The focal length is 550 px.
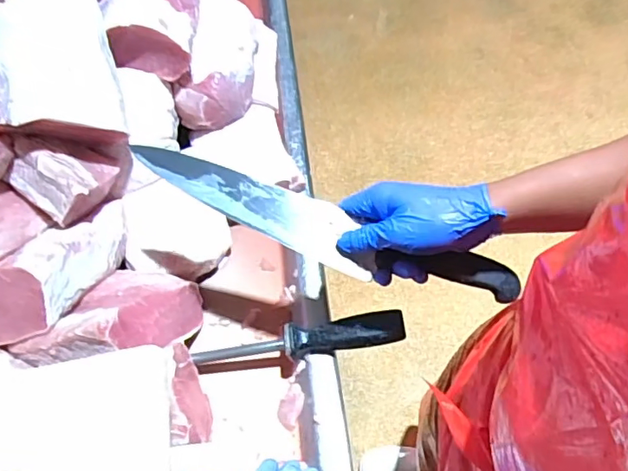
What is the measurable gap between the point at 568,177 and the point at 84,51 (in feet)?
1.66

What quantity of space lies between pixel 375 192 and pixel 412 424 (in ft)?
3.41

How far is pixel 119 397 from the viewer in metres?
0.41

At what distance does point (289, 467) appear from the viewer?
47.6cm

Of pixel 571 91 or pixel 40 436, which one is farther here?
pixel 571 91

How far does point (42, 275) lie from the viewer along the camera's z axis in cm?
53.2

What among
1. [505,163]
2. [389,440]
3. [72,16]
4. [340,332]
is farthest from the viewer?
[505,163]

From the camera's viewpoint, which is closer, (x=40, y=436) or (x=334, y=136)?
(x=40, y=436)

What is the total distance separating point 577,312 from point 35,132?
545 millimetres

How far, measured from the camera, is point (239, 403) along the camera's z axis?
0.58m

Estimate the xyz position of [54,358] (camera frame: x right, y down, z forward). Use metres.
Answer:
(-0.250, 0.119, 0.543)

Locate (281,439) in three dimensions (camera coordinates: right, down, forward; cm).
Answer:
(-3.2, 20.4, 54.8)

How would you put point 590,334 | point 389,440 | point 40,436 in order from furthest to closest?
point 389,440 > point 40,436 > point 590,334

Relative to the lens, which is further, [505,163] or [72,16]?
[505,163]

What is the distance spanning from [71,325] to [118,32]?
12.88 inches

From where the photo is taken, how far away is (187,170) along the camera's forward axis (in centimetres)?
50.3

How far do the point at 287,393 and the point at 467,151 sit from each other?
140.5cm

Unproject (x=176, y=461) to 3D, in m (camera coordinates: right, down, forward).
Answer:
(-0.135, 0.222, 0.547)

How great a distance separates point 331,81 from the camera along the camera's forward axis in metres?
2.02

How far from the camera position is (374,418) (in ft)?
4.50

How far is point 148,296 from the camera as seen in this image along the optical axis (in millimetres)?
557

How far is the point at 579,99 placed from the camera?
6.066 ft

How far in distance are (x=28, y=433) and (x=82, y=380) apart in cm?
4.9
